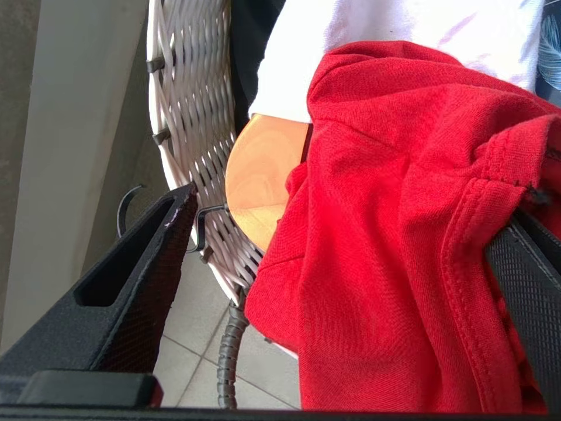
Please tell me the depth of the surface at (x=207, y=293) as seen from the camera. 70.3 centimetres.
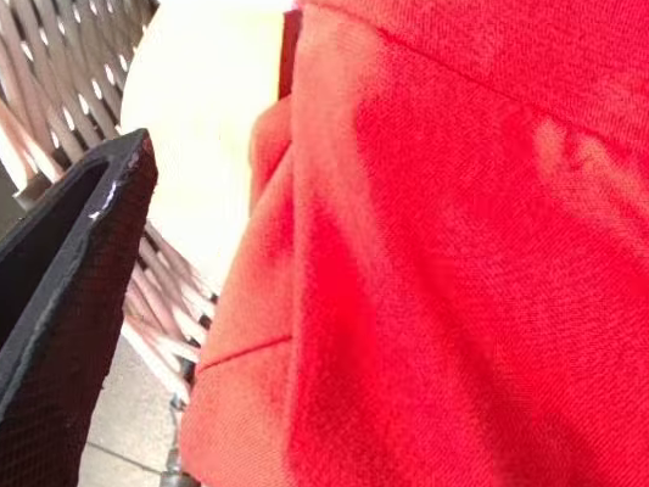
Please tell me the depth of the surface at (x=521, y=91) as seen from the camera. 10.4 centimetres.
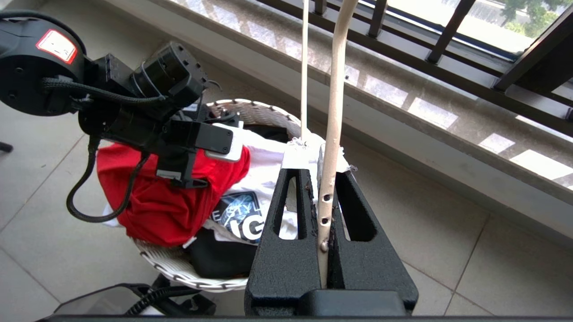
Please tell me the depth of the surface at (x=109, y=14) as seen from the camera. 110.7 centimetres.
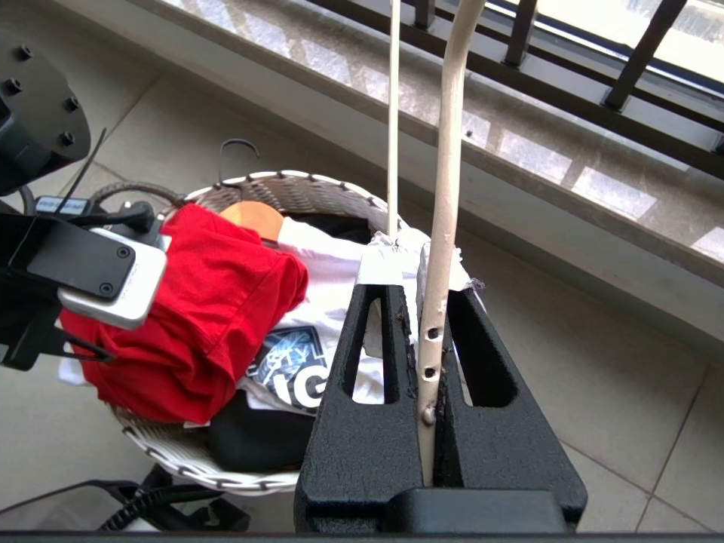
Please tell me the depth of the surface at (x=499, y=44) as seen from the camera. 58.5 centimetres.
